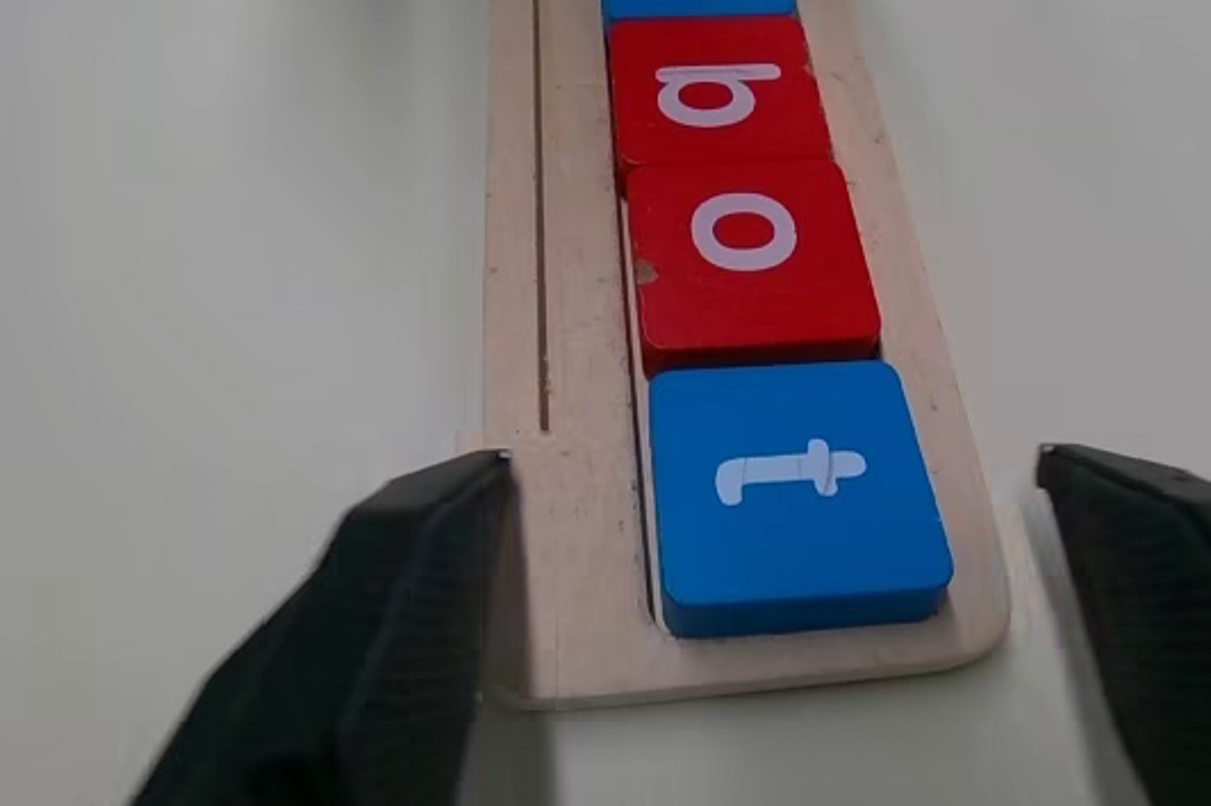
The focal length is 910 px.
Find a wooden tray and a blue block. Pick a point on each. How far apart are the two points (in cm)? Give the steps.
Wooden tray: at (577, 634), depth: about 10.1 cm
Blue block: at (816, 531), depth: about 9.8 cm
Gap across the image: about 2.9 cm
Depth gap = 10.1 - 9.8 = 0.3 cm
Distance = sqrt(gap across the image^2 + depth gap^2) = sqrt(2.9^2 + 0.3^2) = 2.9 cm
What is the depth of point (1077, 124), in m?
0.16
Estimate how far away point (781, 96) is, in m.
0.14
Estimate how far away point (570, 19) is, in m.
0.15
